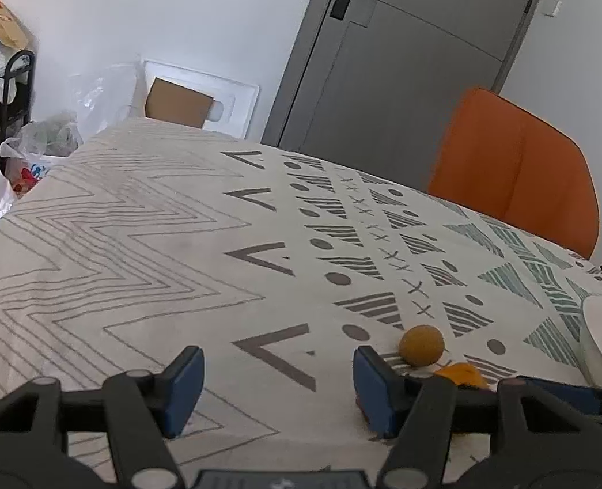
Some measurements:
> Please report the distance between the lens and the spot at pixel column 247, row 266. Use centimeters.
About 26.8 centimetres.
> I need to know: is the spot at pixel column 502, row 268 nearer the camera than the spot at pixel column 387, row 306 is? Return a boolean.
False
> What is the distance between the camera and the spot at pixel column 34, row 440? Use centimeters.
It's roughly 6.0 centimetres from the lens.
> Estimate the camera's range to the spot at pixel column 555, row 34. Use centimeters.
I'd say 131.3 centimetres.
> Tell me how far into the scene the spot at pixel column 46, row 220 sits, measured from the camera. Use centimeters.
The depth is 23.4 centimetres.
